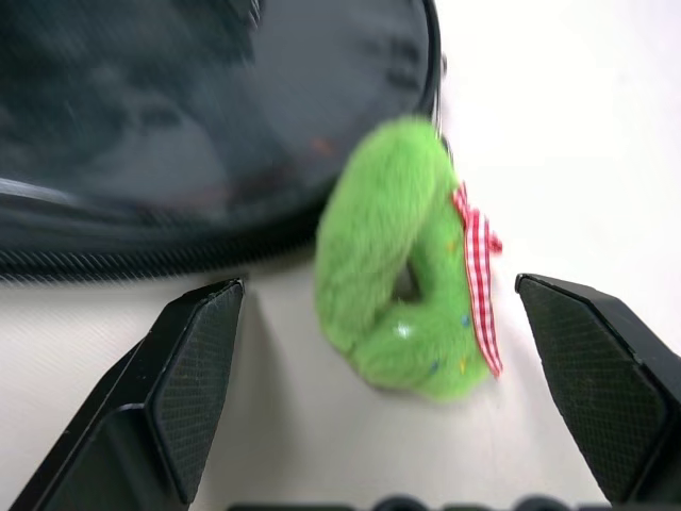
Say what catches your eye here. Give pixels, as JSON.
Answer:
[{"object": "fuzzy green ring tag", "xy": [410, 289]}]

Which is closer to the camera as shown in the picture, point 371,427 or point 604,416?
point 604,416

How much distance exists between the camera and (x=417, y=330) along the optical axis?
102 millimetres

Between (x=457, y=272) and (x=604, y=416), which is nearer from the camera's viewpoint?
(x=604, y=416)

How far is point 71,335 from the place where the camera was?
0.307ft

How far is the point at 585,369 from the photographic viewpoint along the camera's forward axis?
7.5cm

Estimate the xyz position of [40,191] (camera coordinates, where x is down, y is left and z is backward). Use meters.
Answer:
(-0.014, 0.061, -0.087)

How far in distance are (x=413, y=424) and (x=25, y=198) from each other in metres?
0.11

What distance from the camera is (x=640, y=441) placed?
0.06 metres

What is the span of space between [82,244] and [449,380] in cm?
9.1

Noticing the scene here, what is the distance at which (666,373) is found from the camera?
6.0 cm

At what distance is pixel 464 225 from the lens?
0.11m

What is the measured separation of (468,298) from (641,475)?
53 mm

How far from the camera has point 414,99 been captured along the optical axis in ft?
0.45

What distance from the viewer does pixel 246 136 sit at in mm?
110

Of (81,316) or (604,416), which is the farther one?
(81,316)

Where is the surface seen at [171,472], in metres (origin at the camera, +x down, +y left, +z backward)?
(0.033, 0.025, -0.063)
